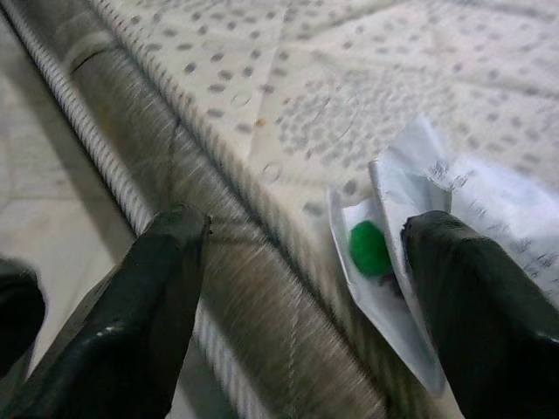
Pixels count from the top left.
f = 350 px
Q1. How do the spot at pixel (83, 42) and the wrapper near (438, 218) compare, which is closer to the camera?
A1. The wrapper near (438, 218)

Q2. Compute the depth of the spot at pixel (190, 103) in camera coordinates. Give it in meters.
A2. Roughly 0.176 meters

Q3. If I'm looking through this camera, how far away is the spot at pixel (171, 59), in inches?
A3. Roughly 7.6 inches

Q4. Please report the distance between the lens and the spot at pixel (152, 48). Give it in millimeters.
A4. Roughly 199 millimeters

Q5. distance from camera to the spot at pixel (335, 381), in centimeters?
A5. Roughly 11.4 centimeters

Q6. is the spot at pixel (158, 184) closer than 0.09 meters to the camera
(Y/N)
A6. N

